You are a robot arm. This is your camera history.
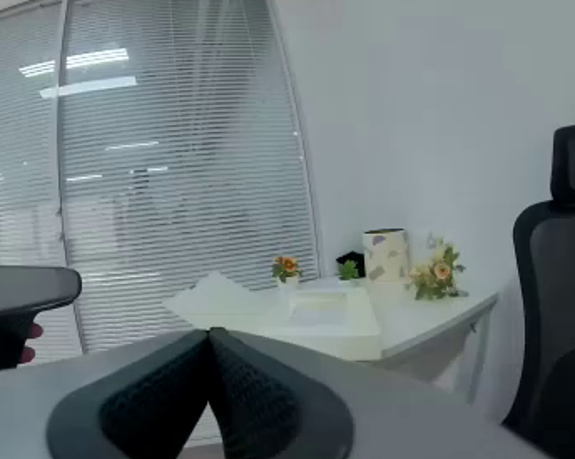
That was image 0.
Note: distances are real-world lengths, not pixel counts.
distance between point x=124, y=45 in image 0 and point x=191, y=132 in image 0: 54.8 centimeters
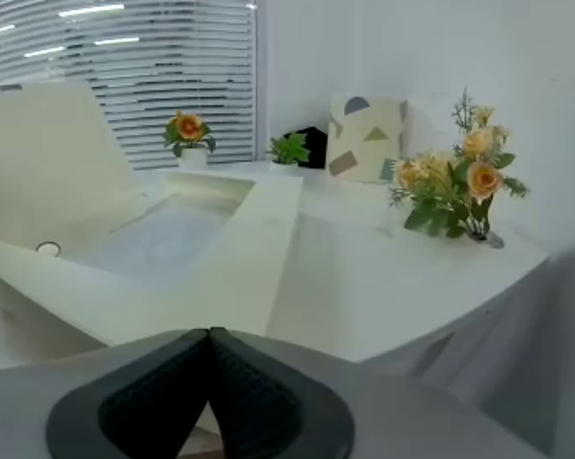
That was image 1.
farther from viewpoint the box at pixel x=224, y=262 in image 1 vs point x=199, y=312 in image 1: The box at pixel x=224, y=262 in image 1
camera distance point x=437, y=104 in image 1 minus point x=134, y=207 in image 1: 18.7 centimeters
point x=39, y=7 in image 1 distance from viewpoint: 27.7 centimeters
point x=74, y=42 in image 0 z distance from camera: 68.9 centimeters
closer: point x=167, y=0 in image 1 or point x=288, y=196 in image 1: Point x=288, y=196 in image 1
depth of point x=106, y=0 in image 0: 73.2 centimeters
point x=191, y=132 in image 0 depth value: 95.3 centimeters
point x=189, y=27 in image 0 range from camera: 92.4 centimeters
